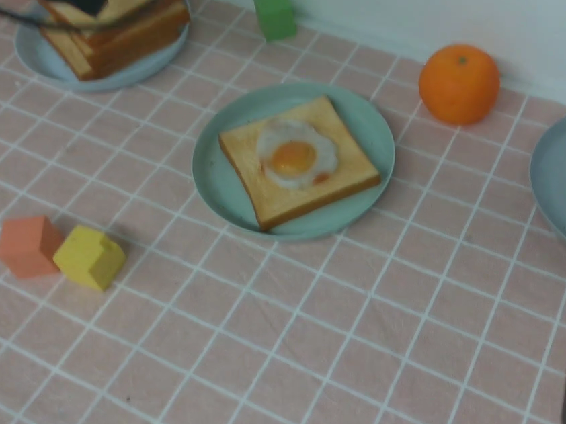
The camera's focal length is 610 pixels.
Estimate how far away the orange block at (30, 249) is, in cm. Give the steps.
Actual span: about 4.8 cm
Edge pixels: (27, 218), (33, 276)
Apparent span = sqrt((33 - 27)^2 + (276 - 218)^2) = 58 px
Depth = focal length * actual span / apparent span = 610 * 4.8 / 58 = 50.5 cm
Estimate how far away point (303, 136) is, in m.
0.564
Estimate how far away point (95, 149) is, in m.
0.595
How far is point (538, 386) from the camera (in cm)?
45.6
